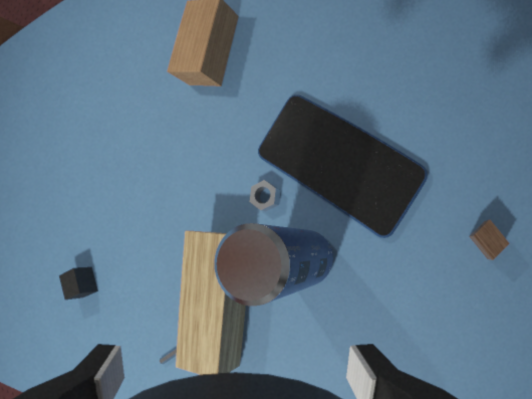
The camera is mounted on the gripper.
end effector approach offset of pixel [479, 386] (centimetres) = 13.5
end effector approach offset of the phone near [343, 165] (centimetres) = 22.3
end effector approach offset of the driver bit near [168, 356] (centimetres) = 27.3
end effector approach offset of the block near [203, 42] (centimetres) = 27.3
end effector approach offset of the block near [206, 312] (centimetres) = 21.5
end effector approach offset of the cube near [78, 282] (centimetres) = 32.2
